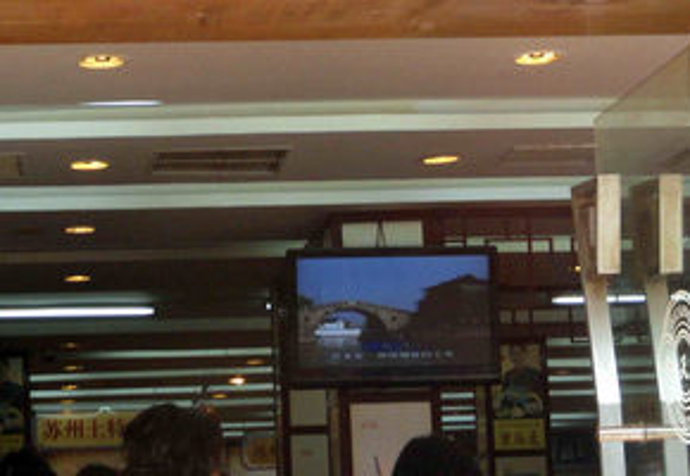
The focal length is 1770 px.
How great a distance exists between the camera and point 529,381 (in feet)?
29.0

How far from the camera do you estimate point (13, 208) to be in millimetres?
7439

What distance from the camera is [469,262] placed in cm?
771

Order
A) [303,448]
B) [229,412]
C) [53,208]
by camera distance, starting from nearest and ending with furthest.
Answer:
[53,208]
[303,448]
[229,412]

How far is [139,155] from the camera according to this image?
6.69m

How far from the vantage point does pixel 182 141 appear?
6470mm

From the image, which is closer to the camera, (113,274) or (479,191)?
(479,191)

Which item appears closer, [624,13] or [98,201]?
[624,13]

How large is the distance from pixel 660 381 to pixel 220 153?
12.7ft

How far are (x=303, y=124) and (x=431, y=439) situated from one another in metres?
2.93

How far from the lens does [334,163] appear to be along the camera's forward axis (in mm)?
7084

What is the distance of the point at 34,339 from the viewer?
1256cm

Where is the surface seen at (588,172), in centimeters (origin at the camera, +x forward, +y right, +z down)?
(746, 102, -27)

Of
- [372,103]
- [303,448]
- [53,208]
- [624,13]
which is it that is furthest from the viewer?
[303,448]

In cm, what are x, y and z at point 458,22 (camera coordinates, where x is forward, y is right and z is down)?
(274, 17, -33)

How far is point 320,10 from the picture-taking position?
2.61 m

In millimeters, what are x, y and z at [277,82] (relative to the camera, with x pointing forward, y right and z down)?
(5677, -218, -501)

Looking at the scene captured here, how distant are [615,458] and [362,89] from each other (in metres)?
2.84

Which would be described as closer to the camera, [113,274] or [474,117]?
[474,117]

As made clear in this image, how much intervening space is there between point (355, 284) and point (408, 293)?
0.77 ft

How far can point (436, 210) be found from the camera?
26.4 ft

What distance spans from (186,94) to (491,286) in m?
2.29

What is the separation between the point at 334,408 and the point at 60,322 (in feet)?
13.0
